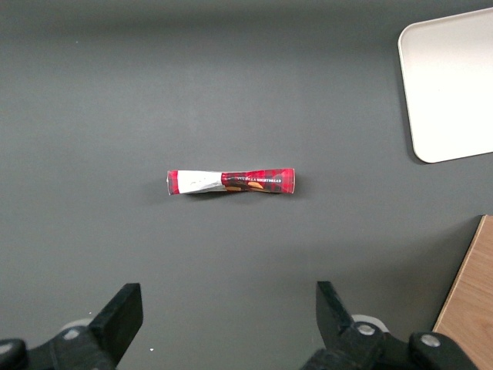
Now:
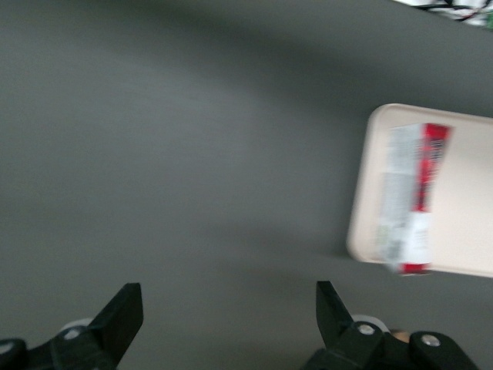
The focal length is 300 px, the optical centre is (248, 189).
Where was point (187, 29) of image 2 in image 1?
[227, 25]
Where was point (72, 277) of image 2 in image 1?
[199, 249]
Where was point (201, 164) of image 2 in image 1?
[271, 126]
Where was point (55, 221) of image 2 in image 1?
[172, 208]
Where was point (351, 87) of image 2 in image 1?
[371, 22]
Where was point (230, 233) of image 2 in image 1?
[311, 174]
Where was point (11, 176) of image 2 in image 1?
[131, 183]
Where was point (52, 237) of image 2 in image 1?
[174, 221]
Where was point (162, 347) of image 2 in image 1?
[286, 285]
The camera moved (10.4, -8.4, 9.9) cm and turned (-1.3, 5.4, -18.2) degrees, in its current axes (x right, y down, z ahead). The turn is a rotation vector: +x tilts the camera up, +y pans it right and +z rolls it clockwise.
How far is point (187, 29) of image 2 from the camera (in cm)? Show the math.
In image 1: (227, 25)
Lens distortion: small
With the camera's turn undone = (227, 25) rotated by (1.3, -5.4, 18.2) degrees = (253, 13)
Disparity in x = 253 - 187 = 66 px
Pixels from centre = 253 - 248 = 5 px
Depth = (focal length · move right - pixels from centre · move ahead) / disparity = (300 · 10.4 - 5 · 9.9) / 66 = (3120 - 49.5) / 66 = 3070.5 / 66 = 46.5 cm
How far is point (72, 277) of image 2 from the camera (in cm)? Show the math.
In image 1: (199, 249)
Lens distortion: small
With the camera's turn undone = (199, 249) rotated by (1.3, -5.4, 18.2) degrees = (154, 220)
Disparity in x = 154 - 72 = 82 px
Pixels from centre = 154 - 248 = -94 px
Depth = (focal length · move right - pixels from centre · move ahead) / disparity = (300 · 10.4 - (-94) · 9.9) / 82 = (3120 - (-930.6)) / 82 = 4050.6 / 82 = 49.4 cm
